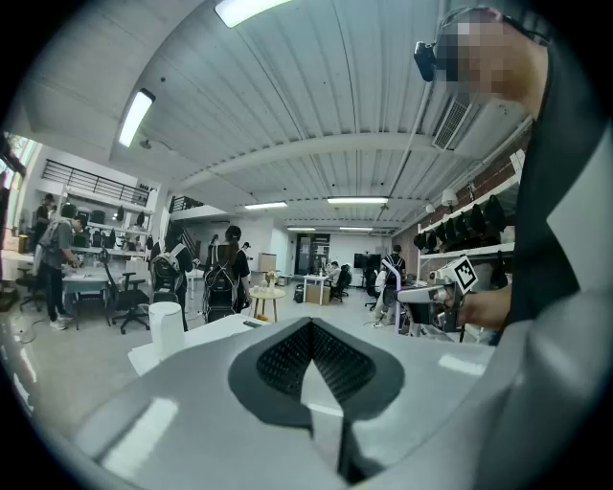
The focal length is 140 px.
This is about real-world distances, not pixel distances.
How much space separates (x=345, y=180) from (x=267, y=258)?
3.27 meters

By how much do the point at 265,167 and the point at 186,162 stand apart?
167.2 centimetres

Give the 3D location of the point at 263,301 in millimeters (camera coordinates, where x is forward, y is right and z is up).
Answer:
(2126, -699, -872)

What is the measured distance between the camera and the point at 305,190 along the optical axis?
3388 mm

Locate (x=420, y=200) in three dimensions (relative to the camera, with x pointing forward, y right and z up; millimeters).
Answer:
(3009, 2785, 1152)

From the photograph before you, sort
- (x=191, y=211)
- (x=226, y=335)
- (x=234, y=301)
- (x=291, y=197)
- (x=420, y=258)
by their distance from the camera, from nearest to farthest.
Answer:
(x=226, y=335)
(x=234, y=301)
(x=420, y=258)
(x=291, y=197)
(x=191, y=211)

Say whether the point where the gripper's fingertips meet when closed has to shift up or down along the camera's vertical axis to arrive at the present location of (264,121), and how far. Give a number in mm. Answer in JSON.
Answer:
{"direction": "up", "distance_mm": 1640}

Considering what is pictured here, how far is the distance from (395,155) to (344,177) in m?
1.05

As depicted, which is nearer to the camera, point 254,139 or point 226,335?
point 226,335

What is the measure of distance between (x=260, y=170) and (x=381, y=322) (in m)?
4.03

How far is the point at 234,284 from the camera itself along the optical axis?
4.473 feet

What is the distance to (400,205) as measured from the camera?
332.1 centimetres

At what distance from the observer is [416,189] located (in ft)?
8.40

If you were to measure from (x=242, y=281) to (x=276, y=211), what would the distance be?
368.0cm

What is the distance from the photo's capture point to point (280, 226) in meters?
5.25

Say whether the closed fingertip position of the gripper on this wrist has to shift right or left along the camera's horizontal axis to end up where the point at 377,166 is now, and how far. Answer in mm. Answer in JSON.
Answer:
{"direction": "right", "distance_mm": 1162}

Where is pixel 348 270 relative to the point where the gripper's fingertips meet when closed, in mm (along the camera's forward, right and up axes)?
(4209, 1205, -686)

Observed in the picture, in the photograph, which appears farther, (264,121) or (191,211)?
(191,211)

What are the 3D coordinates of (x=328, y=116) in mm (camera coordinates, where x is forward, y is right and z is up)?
(1352, 228, 1533)

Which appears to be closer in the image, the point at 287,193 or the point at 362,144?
the point at 362,144

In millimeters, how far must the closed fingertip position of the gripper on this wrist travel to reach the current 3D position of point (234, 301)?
1537

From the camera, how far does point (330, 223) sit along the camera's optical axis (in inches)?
197.78

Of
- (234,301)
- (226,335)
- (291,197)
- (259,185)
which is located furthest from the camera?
(291,197)

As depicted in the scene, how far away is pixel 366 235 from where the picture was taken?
478.1cm

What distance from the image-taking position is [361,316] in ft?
10.10

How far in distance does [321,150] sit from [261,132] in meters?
0.88

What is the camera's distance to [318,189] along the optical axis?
10.767ft
